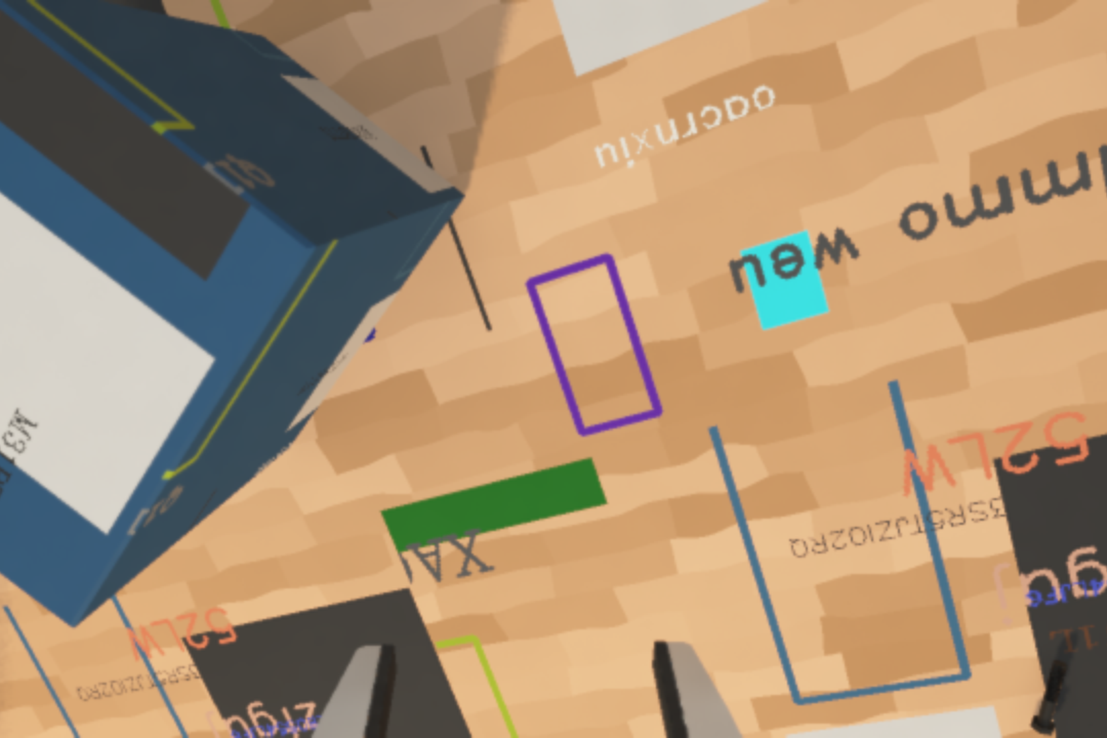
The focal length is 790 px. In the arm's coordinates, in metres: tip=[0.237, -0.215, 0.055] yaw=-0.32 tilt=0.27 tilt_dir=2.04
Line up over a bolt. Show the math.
Bolt: pixel (1050, 700)
Where the gripper would land: (581, 452)
Error right in the image: about 0.116 m
Error up in the image: about -0.057 m
Image right, in the arm's axes = (cos(yaw), sin(yaw)) = (cos(-0.32), sin(-0.32)) = (0.949, -0.315)
Image up, in the arm's axes = (-sin(yaw), cos(yaw)) = (0.315, 0.949)
Move = error right * image right + error up * image up = 0.116 * (0.949, -0.315) + (-0.057) * (0.315, 0.949) = (0.092, -0.091) m
Goal = tip + move = (0.237, -0.215) + (0.092, -0.091) = (0.329, -0.306) m
Length of the move = sqrt(0.092^2 + (-0.091)^2) = 0.129 m
Lined up already (within 0.02 m)? 0.129 >= 0.02, so no
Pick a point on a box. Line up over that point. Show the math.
Box: pixel (115, 281)
Where the gripper would land: (581, 452)
Error right in the image: about -0.061 m
Error up in the image: about 0.060 m
Image right, in the arm's axes = (cos(yaw), sin(yaw)) = (cos(-0.32), sin(-0.32)) = (0.949, -0.315)
Image up, in the arm's axes = (-sin(yaw), cos(yaw)) = (0.315, 0.949)
Move = error right * image right + error up * image up = -0.061 * (0.949, -0.315) + 0.060 * (0.315, 0.949) = (-0.039, 0.076) m
Goal = tip + move = (0.237, -0.215) + (-0.039, 0.076) = (0.198, -0.139) m
Length of the move = sqrt((-0.039)^2 + 0.076^2) = 0.085 m
Lined up already (within 0.02 m)? 0.085 >= 0.02, so no
